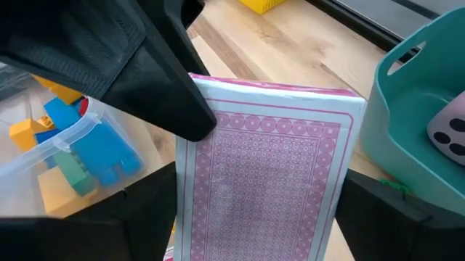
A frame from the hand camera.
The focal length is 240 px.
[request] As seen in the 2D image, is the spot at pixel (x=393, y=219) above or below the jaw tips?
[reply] below
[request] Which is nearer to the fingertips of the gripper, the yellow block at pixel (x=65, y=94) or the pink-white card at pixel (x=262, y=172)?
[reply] pink-white card
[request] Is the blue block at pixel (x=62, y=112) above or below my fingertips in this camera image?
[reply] above
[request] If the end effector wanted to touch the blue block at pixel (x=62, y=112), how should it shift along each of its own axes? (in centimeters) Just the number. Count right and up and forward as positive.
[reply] (-28.6, -4.8, 26.7)
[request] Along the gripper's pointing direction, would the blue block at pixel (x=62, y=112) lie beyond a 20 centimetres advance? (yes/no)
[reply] yes
